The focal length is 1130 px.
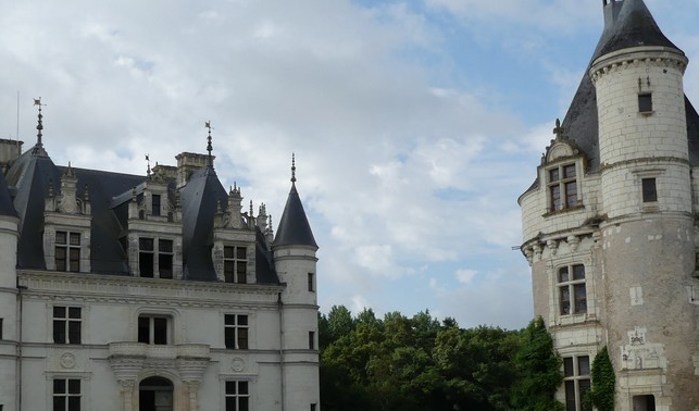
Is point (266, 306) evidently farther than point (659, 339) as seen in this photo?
Yes

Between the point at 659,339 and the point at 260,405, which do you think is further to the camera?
the point at 260,405

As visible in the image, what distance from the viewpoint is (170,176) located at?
159 feet

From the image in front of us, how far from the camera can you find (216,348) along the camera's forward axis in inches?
1669

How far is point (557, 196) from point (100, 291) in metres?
16.4

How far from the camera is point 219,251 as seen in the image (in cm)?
4317

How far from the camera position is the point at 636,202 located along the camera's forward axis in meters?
34.3

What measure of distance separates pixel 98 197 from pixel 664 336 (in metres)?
22.0

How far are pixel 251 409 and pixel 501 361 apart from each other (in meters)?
13.6

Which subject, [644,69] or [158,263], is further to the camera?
[158,263]

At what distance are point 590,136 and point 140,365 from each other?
57.8ft

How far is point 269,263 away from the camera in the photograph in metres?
44.9

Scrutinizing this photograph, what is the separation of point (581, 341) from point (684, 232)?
4.62m

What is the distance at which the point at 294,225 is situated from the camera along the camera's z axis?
44.6 meters

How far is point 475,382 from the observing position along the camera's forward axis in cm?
4965

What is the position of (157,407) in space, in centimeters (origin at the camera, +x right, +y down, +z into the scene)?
(-711, 745, 4167)

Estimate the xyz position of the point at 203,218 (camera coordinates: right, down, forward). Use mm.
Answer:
(-5765, 495, 44750)

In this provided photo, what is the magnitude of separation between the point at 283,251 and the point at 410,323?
14605 millimetres

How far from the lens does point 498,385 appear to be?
49.8 m

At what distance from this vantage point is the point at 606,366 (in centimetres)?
3436

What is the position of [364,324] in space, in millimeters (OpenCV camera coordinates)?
(781, 6144, 58557)
